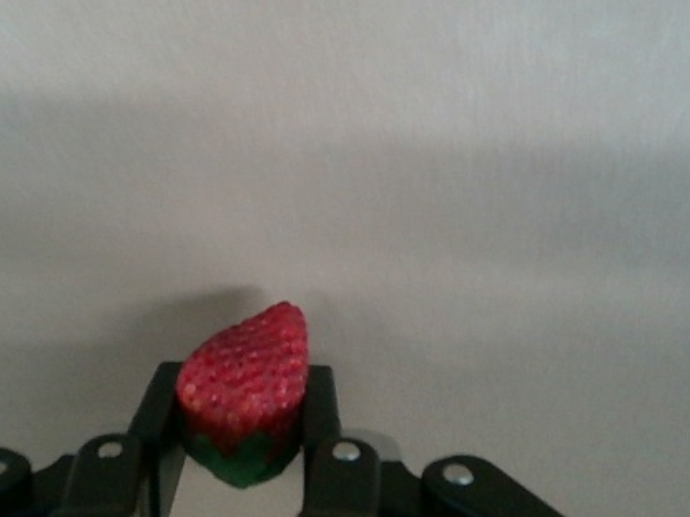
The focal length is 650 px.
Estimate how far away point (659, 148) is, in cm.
16.6
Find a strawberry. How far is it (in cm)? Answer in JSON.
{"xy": [240, 384], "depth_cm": 13.4}
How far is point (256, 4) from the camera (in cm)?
15.9
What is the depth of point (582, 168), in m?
0.17
